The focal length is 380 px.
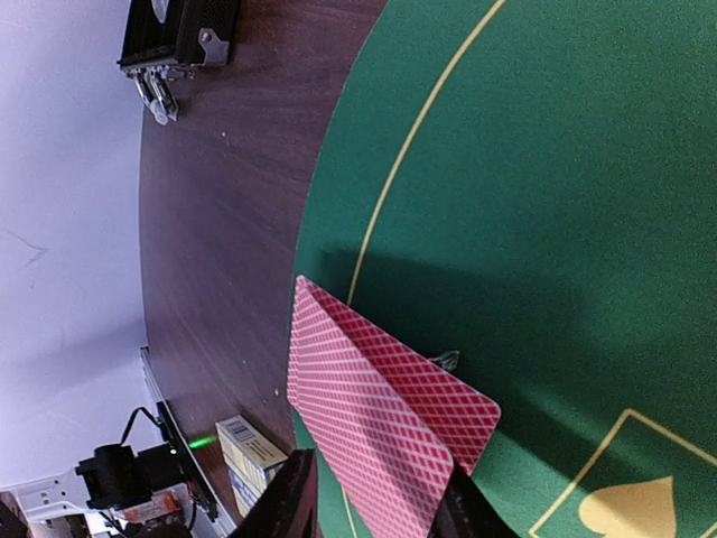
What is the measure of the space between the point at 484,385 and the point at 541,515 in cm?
4.6

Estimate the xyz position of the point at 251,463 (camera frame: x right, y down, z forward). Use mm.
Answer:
(-67, 117, 199)

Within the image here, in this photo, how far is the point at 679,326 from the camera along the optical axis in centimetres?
6.1

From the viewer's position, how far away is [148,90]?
31.4 cm

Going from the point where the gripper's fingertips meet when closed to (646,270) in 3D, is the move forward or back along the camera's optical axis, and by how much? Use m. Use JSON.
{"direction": "back", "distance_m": 0.027}

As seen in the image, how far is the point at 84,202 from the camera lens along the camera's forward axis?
41.8 centimetres

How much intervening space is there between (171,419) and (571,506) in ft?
1.791

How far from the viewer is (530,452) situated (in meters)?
0.090

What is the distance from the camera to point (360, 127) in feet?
0.400

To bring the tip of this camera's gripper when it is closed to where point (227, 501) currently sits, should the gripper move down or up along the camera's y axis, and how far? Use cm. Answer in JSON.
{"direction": "down", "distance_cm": 20.4}

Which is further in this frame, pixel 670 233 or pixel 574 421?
pixel 574 421

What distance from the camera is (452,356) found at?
0.343ft

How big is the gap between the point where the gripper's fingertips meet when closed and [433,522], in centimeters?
2.4

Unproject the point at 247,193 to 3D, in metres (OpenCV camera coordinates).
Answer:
(-0.061, -0.038, 0.191)

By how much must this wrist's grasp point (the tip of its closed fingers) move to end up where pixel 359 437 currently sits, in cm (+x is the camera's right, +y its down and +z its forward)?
(-0.3, -0.4, 1.2)

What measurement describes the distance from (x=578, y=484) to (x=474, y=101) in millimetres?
107

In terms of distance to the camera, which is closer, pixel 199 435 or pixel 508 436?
pixel 508 436

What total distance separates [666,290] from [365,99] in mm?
104

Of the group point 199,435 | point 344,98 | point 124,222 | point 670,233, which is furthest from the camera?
point 124,222

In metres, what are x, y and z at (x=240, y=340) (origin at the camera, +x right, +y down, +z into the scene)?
(-0.077, 0.046, 0.225)

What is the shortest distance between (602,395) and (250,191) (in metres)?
0.176

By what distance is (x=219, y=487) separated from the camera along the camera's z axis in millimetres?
361

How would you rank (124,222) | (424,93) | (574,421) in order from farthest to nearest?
(124,222)
(424,93)
(574,421)

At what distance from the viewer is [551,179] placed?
7.9cm

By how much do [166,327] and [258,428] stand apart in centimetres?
22.1

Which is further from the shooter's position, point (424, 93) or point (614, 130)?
point (424, 93)

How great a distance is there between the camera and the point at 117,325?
534 millimetres
